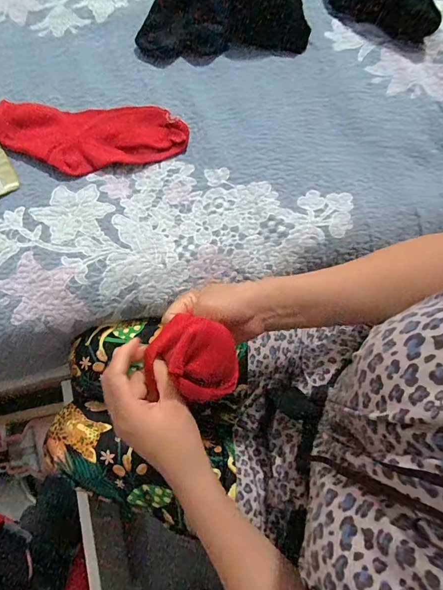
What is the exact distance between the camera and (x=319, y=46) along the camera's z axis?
0.540 metres

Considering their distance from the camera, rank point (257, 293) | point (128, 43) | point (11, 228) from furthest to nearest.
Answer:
point (128, 43) → point (11, 228) → point (257, 293)

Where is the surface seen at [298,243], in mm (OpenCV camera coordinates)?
(82, -57, 451)

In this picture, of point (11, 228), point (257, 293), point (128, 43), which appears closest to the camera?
point (257, 293)

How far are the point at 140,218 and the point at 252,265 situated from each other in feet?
0.477

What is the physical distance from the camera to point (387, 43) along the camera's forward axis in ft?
1.809

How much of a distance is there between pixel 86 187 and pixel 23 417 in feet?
1.394

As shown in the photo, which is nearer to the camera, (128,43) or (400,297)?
(400,297)

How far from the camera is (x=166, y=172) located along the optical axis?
0.466m

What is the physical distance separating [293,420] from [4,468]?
49.3 cm

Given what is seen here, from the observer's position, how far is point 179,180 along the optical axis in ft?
1.527

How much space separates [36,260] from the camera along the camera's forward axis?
1.301 feet

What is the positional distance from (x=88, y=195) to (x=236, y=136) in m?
0.202

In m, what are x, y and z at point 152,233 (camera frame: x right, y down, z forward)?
(-0.087, -0.072, 0.436)

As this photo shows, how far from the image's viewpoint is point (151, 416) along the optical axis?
286 millimetres

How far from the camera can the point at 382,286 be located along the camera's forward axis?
1.220 ft

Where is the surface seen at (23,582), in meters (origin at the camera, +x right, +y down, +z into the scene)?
(-0.307, 0.448, 0.497)

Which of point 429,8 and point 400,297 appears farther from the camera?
point 429,8

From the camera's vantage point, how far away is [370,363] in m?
0.258

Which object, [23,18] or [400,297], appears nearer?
[400,297]

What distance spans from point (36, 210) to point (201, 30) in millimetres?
328

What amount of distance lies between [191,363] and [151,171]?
281 mm

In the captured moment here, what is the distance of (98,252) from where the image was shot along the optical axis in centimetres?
41.1
